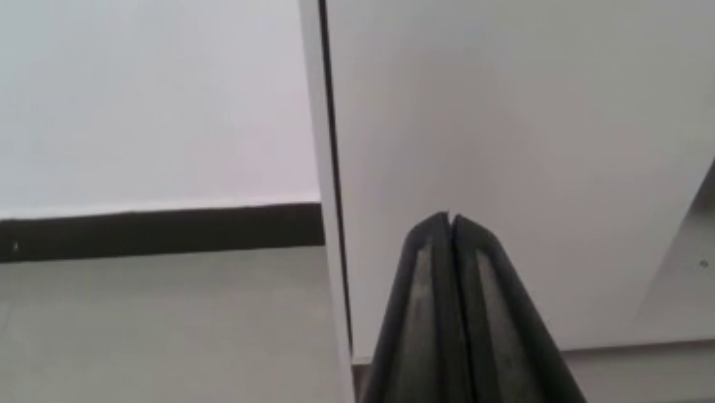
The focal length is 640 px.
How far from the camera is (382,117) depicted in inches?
13.82

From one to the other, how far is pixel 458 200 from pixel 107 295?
488mm

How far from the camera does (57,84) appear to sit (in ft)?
2.04

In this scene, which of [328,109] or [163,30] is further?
[163,30]

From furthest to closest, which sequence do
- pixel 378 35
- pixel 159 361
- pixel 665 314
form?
pixel 159 361, pixel 665 314, pixel 378 35

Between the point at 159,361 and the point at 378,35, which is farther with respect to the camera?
the point at 159,361

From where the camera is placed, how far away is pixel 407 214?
403 millimetres

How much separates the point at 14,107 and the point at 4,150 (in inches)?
2.16

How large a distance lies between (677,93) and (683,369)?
41.7 centimetres

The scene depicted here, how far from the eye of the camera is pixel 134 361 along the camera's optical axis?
67.3 centimetres

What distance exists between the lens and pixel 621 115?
0.36 metres

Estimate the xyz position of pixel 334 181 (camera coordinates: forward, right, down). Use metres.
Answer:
(0.375, -0.013, -0.011)

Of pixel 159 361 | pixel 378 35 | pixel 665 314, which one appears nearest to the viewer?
pixel 378 35

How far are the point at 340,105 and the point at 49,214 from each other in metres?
0.50

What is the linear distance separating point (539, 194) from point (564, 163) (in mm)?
27

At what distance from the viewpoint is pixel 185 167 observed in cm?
69.0

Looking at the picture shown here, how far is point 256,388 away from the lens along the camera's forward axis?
0.65 metres

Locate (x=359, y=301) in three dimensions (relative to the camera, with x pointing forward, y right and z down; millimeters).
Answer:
(462, 2, 74)

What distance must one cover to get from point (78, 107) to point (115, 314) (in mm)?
227

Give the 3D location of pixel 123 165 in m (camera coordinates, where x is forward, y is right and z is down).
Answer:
(0.684, -0.243, -0.036)

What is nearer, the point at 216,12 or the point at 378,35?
the point at 378,35

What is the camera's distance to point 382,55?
0.33 metres

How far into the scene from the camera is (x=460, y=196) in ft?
1.30
